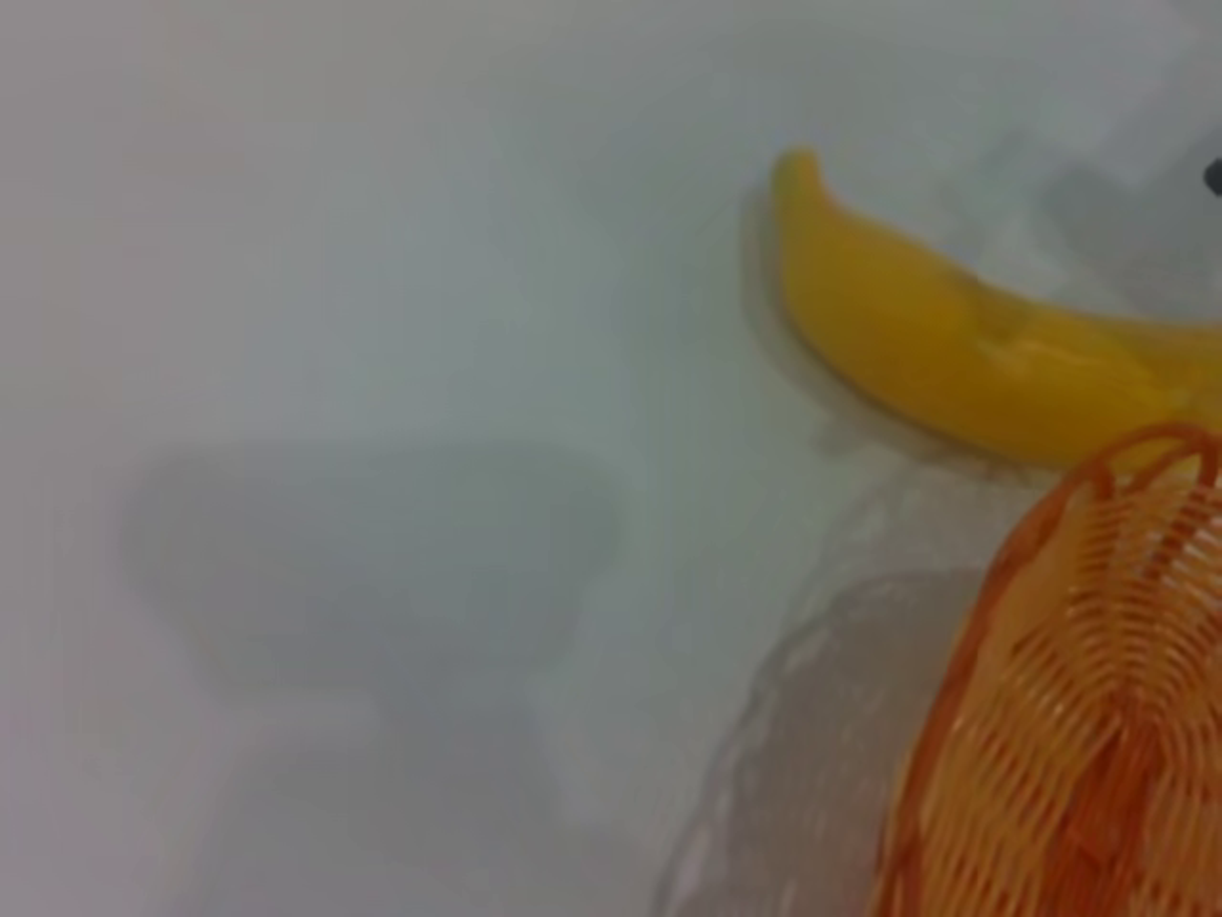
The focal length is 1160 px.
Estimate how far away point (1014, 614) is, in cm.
26.5
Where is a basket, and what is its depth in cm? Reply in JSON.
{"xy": [1058, 788], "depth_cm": 25.9}
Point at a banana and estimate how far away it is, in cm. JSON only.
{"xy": [1028, 381], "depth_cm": 30.9}
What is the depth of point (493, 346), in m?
0.322
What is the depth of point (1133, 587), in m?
0.275
